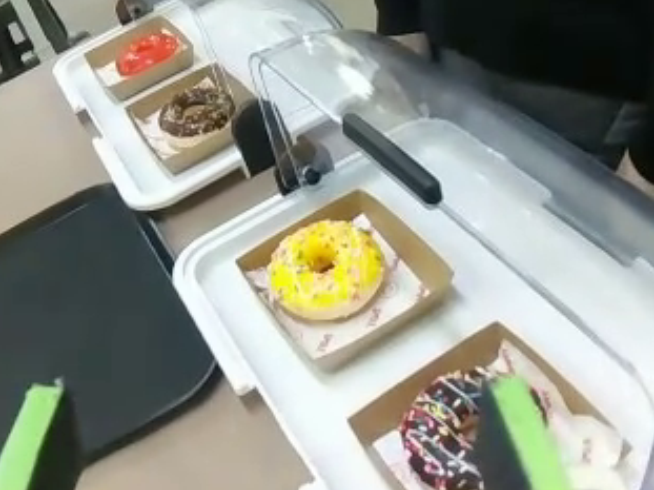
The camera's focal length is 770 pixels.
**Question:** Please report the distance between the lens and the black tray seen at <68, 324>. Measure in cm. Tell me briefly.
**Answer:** The camera is 70.5 centimeters from the black tray seen at <68, 324>.

